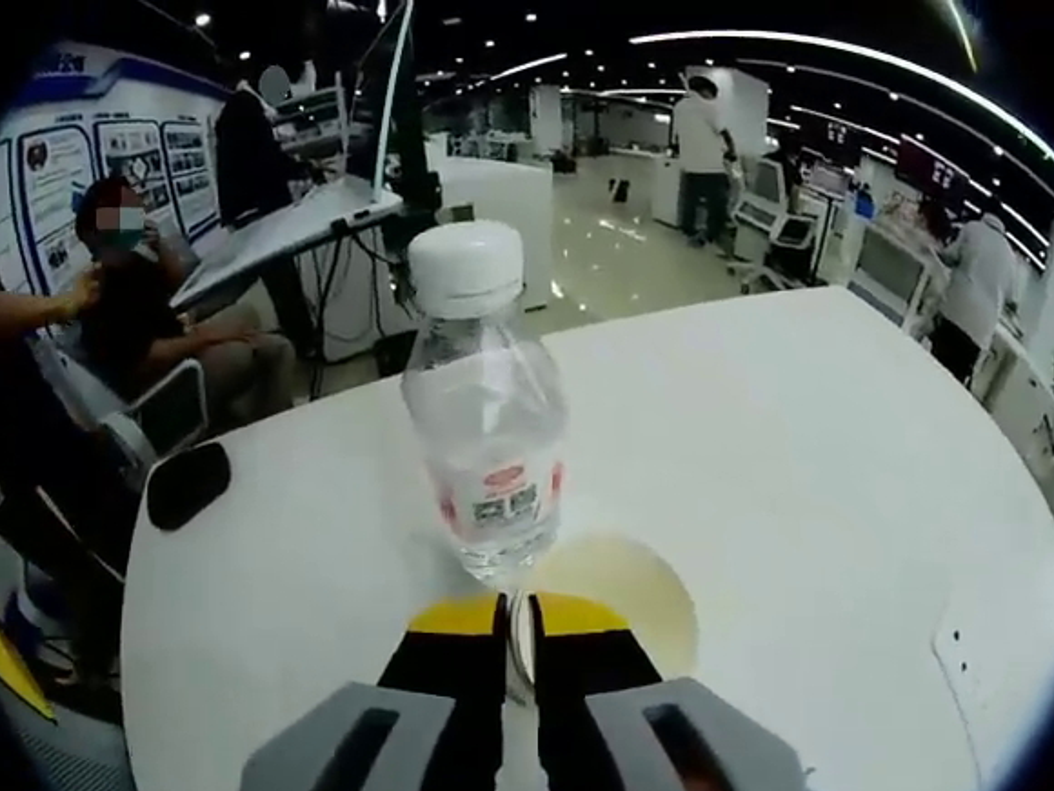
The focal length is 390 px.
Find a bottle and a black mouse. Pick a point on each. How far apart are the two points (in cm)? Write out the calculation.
Bottle: pixel (482, 437), depth ≈ 12.0 cm
Black mouse: pixel (188, 482), depth ≈ 23.8 cm
Difference in the image plane ≈ 27.3 cm
Depth difference = 23.8 - 12.0 = 11.8 cm
Distance = √(difference in the image plane² + depth difference²) = √(27.3² + 11.8²) = 29.7 cm
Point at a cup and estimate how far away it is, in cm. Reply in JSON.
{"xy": [618, 586], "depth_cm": 10.6}
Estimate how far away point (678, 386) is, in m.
0.322
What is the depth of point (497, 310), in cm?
10.2
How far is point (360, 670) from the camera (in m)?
0.165
